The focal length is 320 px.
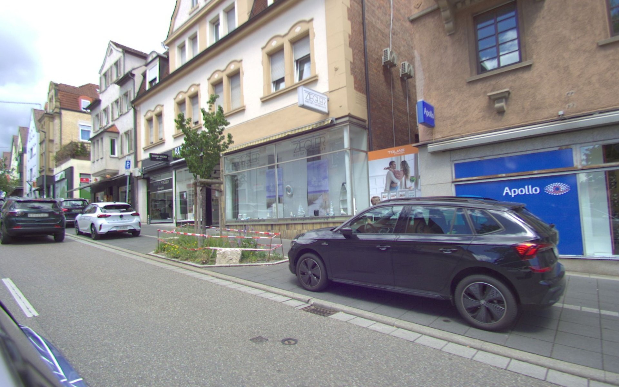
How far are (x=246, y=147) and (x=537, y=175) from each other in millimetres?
10151

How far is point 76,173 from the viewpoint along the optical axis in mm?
32582

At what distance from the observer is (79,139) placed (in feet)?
128

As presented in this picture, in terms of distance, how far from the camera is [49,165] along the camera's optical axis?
37443mm

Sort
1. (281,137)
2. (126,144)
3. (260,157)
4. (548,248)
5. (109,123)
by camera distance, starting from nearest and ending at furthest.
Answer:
(548,248) < (281,137) < (260,157) < (126,144) < (109,123)

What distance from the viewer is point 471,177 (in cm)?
785

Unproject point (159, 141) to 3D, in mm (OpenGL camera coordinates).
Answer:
(-9024, 3097, -19943)

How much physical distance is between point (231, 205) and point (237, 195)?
0.51m

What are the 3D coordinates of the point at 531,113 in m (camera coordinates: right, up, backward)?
(4.98, 1.69, -7.06)

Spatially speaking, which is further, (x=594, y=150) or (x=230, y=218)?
(x=230, y=218)

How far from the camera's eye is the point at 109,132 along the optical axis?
23.3 m

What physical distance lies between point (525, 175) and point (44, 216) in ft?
46.5

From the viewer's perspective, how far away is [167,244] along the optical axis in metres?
9.40

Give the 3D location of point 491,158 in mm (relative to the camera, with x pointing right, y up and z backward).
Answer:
(4368, 777, -7534)

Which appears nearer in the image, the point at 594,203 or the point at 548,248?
the point at 548,248

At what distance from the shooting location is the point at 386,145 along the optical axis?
39.9 ft

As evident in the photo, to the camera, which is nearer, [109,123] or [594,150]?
[594,150]

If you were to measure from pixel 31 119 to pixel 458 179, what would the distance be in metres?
62.1

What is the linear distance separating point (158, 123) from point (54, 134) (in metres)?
26.9

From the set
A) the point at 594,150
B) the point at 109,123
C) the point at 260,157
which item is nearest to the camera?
the point at 594,150

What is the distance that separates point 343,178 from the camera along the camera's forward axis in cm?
1122

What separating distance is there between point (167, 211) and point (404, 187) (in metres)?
17.7

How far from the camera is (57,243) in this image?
1179 cm
